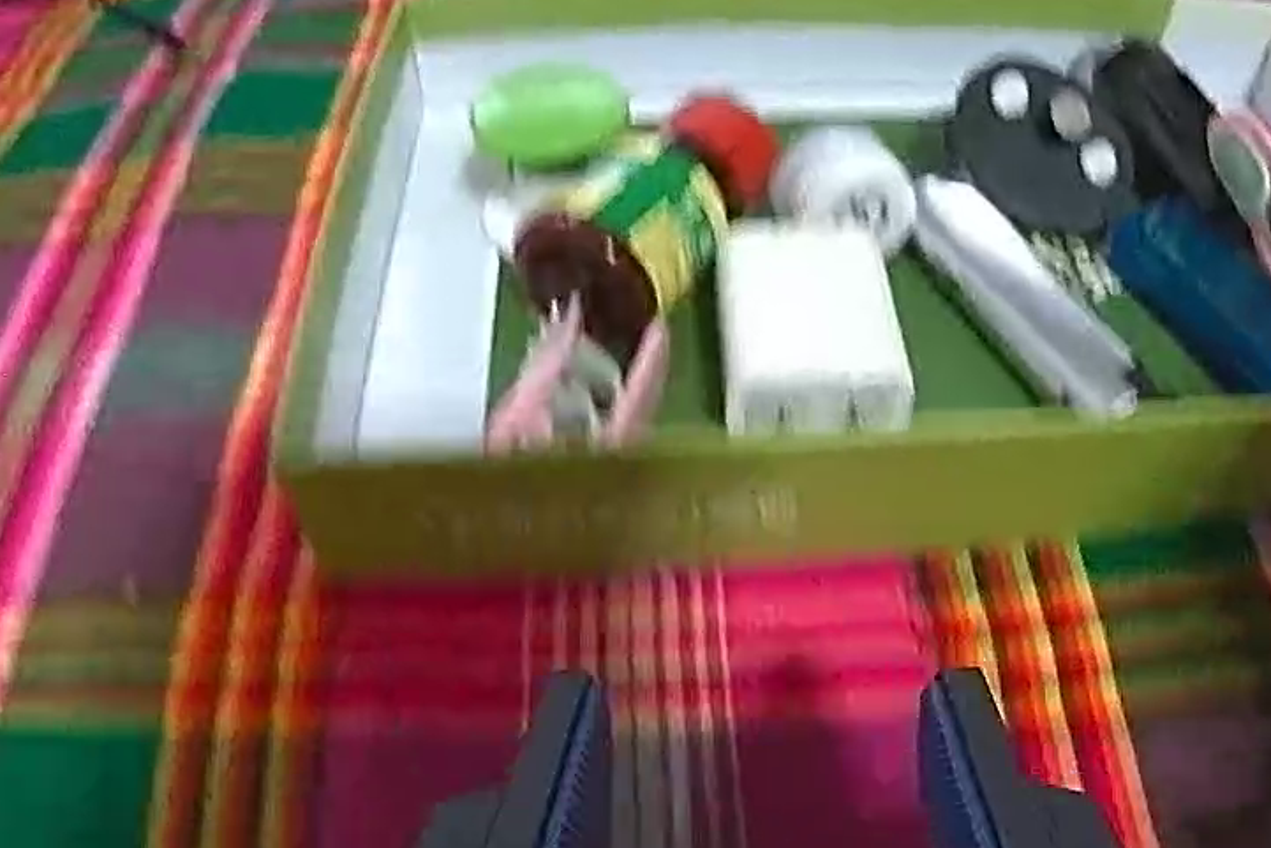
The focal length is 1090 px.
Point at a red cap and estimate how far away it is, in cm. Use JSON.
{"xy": [723, 133], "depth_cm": 21.4}
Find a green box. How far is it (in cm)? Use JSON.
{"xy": [409, 325], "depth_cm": 21.4}
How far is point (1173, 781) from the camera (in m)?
0.159
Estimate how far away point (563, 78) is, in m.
0.220
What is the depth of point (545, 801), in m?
0.094
